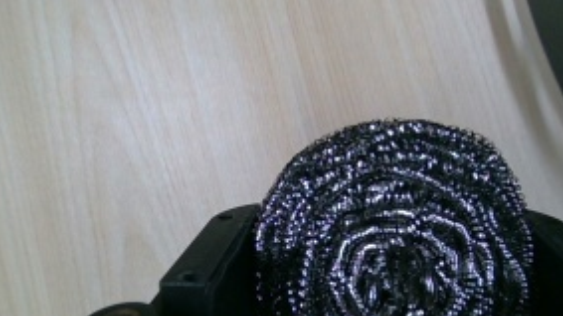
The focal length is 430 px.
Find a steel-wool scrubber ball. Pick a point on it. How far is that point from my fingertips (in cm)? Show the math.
Where the fingertips would meet: at (373, 227), depth ≈ 11.2 cm
Steel-wool scrubber ball: at (394, 235), depth ≈ 6.7 cm
Ahead = object depth − fingertip depth = 6.7 − 11.2 = -4.5 cm
Right of the fingertips ≈ 0.0 cm
Down from the fingertips ≈ -0.1 cm
Total distance = √(ahead² + right² + down²) = √((-4.5)² + 0.0² + (-0.1)²) = 4.5 cm
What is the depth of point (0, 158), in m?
0.163
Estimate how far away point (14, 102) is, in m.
0.164
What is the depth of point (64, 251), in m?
0.161
